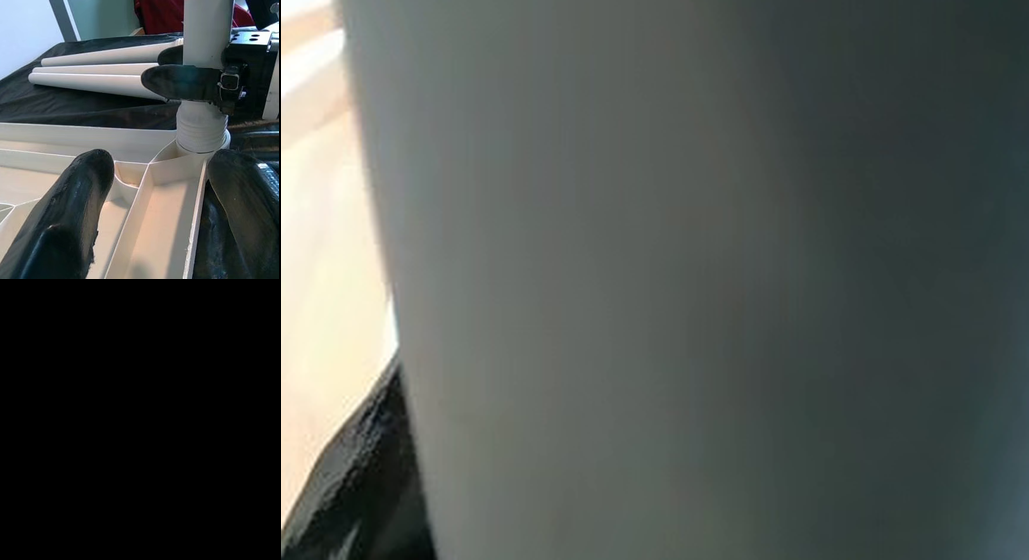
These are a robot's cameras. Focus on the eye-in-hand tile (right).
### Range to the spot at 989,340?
Maybe 5.3 centimeters.

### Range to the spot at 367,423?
Maybe 7.4 centimeters.

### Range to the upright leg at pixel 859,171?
Maybe 4.9 centimeters.

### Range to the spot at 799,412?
Maybe 5.6 centimeters.

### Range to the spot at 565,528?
Maybe 6.5 centimeters.

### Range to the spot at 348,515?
Maybe 6.9 centimeters.

